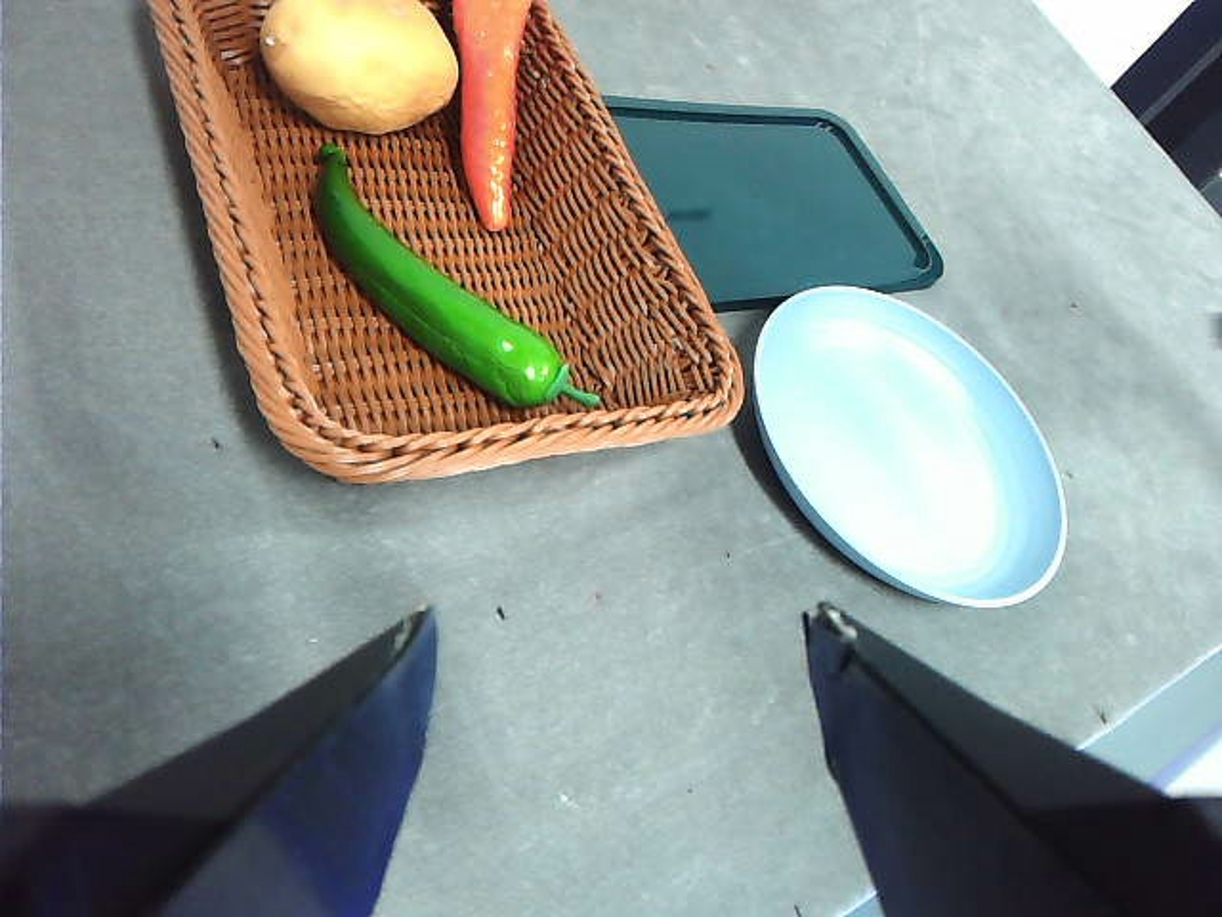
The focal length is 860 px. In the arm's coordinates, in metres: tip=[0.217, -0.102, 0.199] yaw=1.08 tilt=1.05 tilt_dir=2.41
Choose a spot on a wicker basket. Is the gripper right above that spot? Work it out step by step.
Wicker basket: pixel (268, 365)
Going straight down, the gripper lands at: (397, 884)
Error right in the picture: about -0.075 m
Error up in the picture: about 0.136 m
Picture right, in the arm's axes = (cos(yaw), sin(yaw)) = (cos(1.08), sin(1.08)) = (0.471, 0.882)
Picture up, in the arm's axes = (-sin(yaw), cos(yaw)) = (-0.882, 0.471)
Move = error right * picture right + error up * picture up = -0.075 * (0.471, 0.882) + 0.136 * (-0.882, 0.471) = (-0.155, -0.002) m
Target = tip + move = (0.217, -0.102) + (-0.155, -0.002) = (0.062, -0.104) m
Length of the move = sqrt((-0.155)^2 + (-0.002)^2) = 0.155 m
Lined up (within 0.02 m)? 0.155 >= 0.02, so no
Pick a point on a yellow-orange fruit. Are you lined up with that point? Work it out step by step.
Yellow-orange fruit: pixel (361, 60)
Going straight down, the gripper lands at: (397, 884)
Error right in the picture: about -0.076 m
Error up in the picture: about 0.305 m
Picture right, in the arm's axes = (cos(yaw), sin(yaw)) = (cos(1.08), sin(1.08)) = (0.471, 0.882)
Picture up, in the arm's axes = (-sin(yaw), cos(yaw)) = (-0.882, 0.471)
Move = error right * picture right + error up * picture up = -0.076 * (0.471, 0.882) + 0.305 * (-0.882, 0.471) = (-0.305, 0.077) m
Target = tip + move = (0.217, -0.102) + (-0.305, 0.077) = (-0.088, -0.025) m
Length of the move = sqrt((-0.305)^2 + 0.077^2) = 0.315 m
Lined up (within 0.02 m)? 0.315 >= 0.02, so no
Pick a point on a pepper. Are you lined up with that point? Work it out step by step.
Pepper: pixel (434, 302)
Going straight down, the gripper lands at: (397, 884)
Error right in the picture: about -0.025 m, after correcting for the viewing angle (in raw pixels, the point is right of the landing spot)
Error up in the picture: about 0.204 m
Picture right, in the arm's axes = (cos(yaw), sin(yaw)) = (cos(1.08), sin(1.08)) = (0.471, 0.882)
Picture up, in the arm's axes = (-sin(yaw), cos(yaw)) = (-0.882, 0.471)
Move = error right * picture right + error up * picture up = -0.025 * (0.471, 0.882) + 0.204 * (-0.882, 0.471) = (-0.192, 0.074) m
Target = tip + move = (0.217, -0.102) + (-0.192, 0.074) = (0.025, -0.028) m
Length of the move = sqrt((-0.192)^2 + 0.074^2) = 0.206 m
Lined up (within 0.02 m)? 0.206 >= 0.02, so no
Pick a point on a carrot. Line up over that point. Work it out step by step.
Carrot: pixel (489, 94)
Going straight down, the gripper lands at: (397, 884)
Error right in the picture: about -0.019 m, after correcting for the viewing angle (in raw pixels, the point is right of the landing spot)
Error up in the picture: about 0.330 m
Picture right, in the arm's axes = (cos(yaw), sin(yaw)) = (cos(1.08), sin(1.08)) = (0.471, 0.882)
Picture up, in the arm's axes = (-sin(yaw), cos(yaw)) = (-0.882, 0.471)
Move = error right * picture right + error up * picture up = -0.019 * (0.471, 0.882) + 0.330 * (-0.882, 0.471) = (-0.300, 0.139) m
Target = tip + move = (0.217, -0.102) + (-0.300, 0.139) = (-0.083, 0.037) m
Length of the move = sqrt((-0.300)^2 + 0.139^2) = 0.331 m
Lined up already (within 0.02 m)? 0.331 >= 0.02, so no
